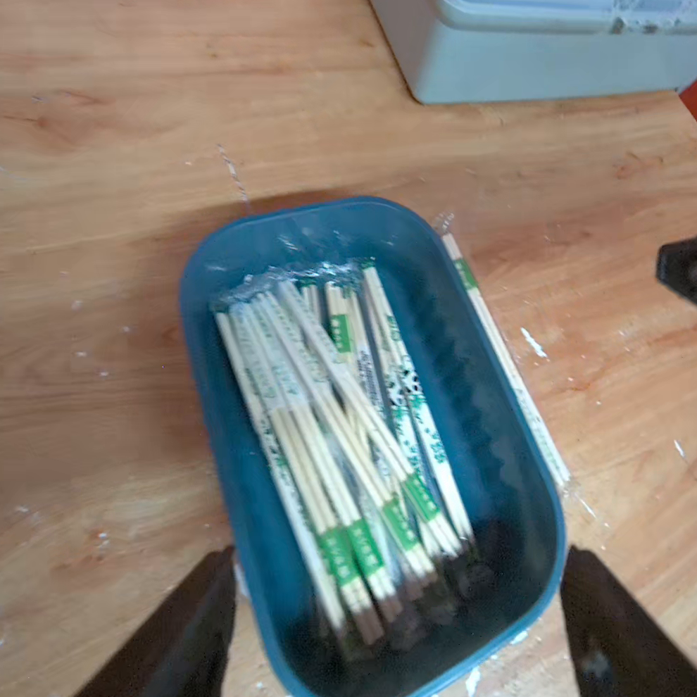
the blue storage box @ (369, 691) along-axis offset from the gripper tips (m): 0.058
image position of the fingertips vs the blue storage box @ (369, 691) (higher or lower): higher
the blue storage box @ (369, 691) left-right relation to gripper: left
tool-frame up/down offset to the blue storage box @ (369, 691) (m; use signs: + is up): -0.160
